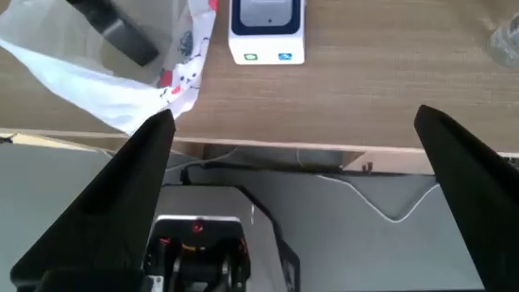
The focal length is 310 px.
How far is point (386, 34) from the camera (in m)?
0.413
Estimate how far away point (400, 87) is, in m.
0.397
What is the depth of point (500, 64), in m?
0.388
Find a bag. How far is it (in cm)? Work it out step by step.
Position in the image: (81, 69)
Endpoints: (7, 50), (207, 50)
Span in the image = 207 − 7 = 200 px
Actual span ≈ 22.9 cm
Distance from the camera = focal length × actual span / span in the image = 310 × 22.9 / 200 = 35.5 cm
